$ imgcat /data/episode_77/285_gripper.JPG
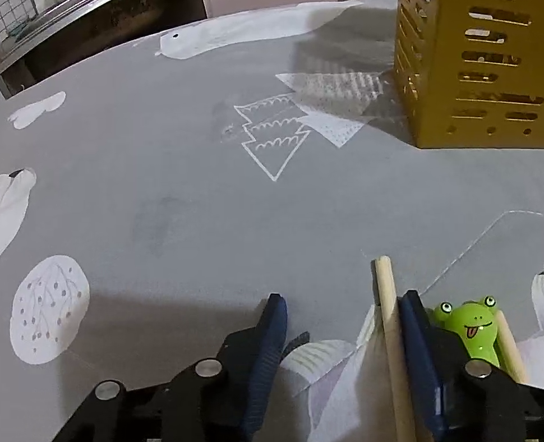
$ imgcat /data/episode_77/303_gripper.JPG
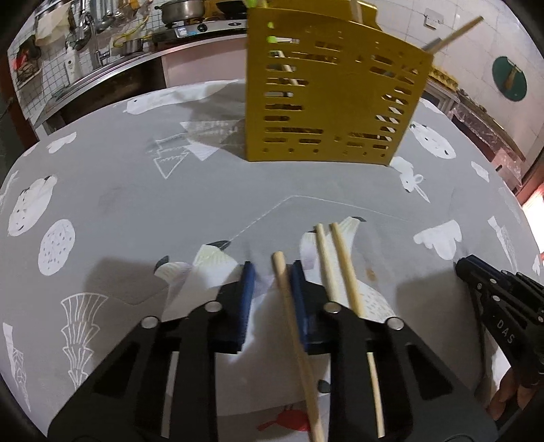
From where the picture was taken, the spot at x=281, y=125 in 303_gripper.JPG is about 15.6 cm away.
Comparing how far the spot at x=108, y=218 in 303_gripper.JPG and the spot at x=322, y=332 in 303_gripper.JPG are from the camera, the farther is the spot at x=108, y=218 in 303_gripper.JPG.
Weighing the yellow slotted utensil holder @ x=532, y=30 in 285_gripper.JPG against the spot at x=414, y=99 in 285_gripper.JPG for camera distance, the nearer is the yellow slotted utensil holder @ x=532, y=30 in 285_gripper.JPG.
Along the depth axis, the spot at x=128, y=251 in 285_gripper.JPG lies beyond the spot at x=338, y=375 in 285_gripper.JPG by 4.6 cm.
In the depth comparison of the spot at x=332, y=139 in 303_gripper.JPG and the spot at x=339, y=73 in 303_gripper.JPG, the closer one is the spot at x=339, y=73 in 303_gripper.JPG.
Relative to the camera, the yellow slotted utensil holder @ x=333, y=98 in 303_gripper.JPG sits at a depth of 13.8 cm.
